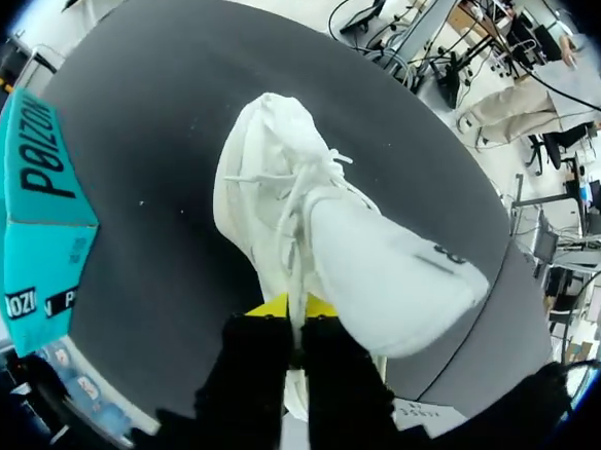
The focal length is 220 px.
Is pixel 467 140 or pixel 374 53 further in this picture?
pixel 467 140

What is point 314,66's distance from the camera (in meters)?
0.233

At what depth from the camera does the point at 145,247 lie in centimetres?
20.8

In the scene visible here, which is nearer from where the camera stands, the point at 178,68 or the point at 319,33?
the point at 178,68

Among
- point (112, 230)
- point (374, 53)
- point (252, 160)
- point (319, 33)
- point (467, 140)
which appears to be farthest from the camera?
point (467, 140)

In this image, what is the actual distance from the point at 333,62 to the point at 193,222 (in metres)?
0.278

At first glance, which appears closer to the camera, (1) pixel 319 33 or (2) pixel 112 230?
(2) pixel 112 230

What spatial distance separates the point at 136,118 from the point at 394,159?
0.349 metres

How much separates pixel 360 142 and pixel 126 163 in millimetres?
300

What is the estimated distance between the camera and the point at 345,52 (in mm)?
239

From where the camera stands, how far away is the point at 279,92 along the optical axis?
227 mm

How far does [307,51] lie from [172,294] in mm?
363

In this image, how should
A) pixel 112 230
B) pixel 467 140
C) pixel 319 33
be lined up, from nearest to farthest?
pixel 112 230 → pixel 319 33 → pixel 467 140

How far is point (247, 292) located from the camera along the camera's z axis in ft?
0.720

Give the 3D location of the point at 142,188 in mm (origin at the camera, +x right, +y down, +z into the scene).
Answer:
(-191, -42, 209)

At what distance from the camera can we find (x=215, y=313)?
21.5 cm

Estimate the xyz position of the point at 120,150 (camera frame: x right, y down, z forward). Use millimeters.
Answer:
(-243, -99, 205)

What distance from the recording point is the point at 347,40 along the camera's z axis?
2.242ft

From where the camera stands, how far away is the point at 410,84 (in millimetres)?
771

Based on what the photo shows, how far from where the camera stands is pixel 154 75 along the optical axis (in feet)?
0.687

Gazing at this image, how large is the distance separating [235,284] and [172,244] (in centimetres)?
8.5

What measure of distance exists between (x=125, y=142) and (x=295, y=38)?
28.7 centimetres

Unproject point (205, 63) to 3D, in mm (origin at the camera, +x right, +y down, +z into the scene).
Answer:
(-132, -225, 218)
